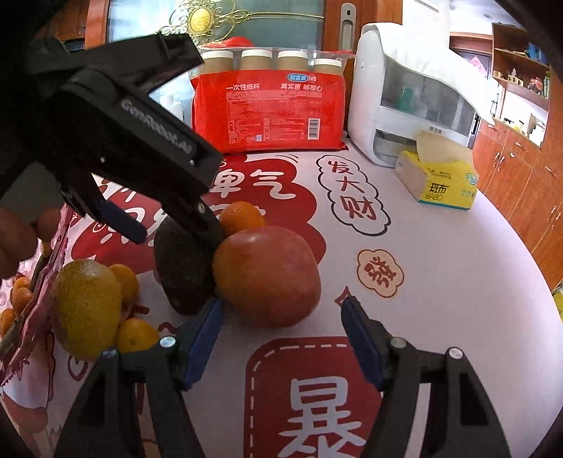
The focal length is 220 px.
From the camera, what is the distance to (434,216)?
0.259 meters

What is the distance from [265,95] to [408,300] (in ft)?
1.155

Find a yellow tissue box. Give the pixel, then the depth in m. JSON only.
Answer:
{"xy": [439, 179], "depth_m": 0.248}

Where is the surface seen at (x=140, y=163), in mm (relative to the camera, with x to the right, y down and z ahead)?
(-58, -32, 70)

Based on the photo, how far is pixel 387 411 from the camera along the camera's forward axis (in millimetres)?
42

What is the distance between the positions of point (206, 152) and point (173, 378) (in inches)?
3.59

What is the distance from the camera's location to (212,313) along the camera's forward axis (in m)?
0.099

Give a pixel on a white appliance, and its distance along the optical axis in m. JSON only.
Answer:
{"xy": [415, 92], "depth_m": 0.250}

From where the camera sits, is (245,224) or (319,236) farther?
(319,236)

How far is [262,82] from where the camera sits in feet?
0.919

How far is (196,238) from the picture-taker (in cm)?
12.5

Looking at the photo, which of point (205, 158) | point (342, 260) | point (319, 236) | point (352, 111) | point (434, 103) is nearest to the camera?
point (205, 158)

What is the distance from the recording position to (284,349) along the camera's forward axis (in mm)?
134

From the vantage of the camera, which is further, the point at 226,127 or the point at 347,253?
the point at 226,127

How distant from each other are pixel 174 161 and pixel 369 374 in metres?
0.114

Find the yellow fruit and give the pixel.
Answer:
[88, 310]

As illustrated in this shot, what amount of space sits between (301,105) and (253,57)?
0.405ft

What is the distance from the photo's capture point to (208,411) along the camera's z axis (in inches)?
3.88

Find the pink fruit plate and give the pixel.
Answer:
(31, 317)

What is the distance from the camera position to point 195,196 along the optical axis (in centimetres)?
9.0

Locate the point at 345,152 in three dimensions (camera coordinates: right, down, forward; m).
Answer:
(0.128, -0.182, 0.396)
